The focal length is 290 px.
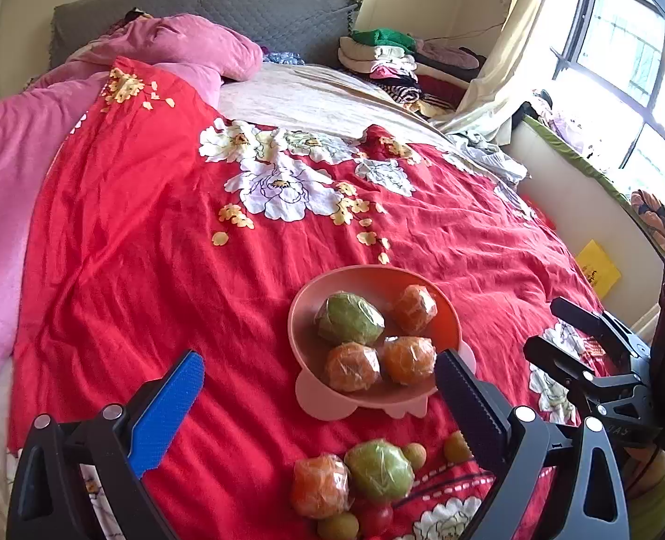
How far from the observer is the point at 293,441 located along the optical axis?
172 millimetres

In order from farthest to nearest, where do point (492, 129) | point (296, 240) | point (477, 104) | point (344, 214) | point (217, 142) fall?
point (492, 129) → point (477, 104) → point (217, 142) → point (344, 214) → point (296, 240)

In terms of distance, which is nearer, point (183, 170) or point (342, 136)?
point (183, 170)

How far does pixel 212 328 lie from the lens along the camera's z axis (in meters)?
0.207

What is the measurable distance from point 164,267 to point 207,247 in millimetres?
46

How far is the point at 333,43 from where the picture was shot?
5.039ft

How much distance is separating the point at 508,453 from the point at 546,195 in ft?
6.461

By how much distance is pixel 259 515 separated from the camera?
0.126 m

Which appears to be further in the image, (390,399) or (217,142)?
(217,142)

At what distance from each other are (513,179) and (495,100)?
0.482 metres

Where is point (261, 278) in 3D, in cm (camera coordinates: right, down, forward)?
(-6.2, 0.7, 24.6)

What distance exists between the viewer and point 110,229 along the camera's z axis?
227 mm

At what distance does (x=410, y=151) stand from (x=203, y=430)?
0.541m

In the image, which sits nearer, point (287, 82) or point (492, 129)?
point (287, 82)

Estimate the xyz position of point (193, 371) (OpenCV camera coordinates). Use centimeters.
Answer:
(-5.6, 4.1, 10.2)

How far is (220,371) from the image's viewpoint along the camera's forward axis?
0.619 ft

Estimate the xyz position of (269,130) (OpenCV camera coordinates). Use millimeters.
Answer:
(-115, -261, 484)

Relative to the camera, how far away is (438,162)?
605 mm

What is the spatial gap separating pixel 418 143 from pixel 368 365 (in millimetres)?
630

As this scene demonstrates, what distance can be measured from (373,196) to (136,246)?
0.958ft

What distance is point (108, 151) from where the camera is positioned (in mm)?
212

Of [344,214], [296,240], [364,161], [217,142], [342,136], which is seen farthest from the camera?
[342,136]

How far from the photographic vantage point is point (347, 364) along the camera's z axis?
0.647ft
